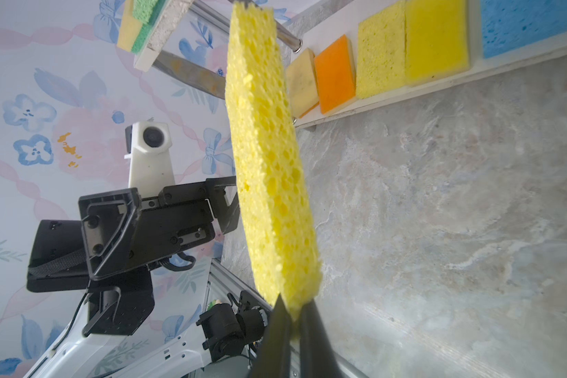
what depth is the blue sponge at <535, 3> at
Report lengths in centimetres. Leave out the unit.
23.0
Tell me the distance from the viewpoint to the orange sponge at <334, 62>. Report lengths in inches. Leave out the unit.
15.9
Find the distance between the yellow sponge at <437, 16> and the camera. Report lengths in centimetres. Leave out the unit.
29.0
